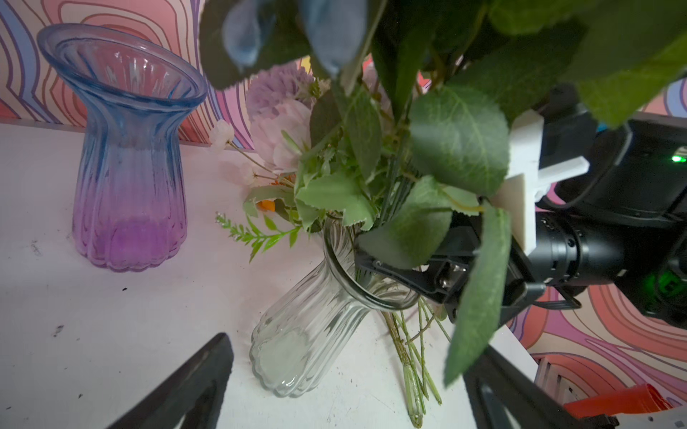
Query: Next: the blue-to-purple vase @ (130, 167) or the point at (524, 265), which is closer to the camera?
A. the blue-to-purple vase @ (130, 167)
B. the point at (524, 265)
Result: B
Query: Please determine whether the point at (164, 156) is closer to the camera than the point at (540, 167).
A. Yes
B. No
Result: B
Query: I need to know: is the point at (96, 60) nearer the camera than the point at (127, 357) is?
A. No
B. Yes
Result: B
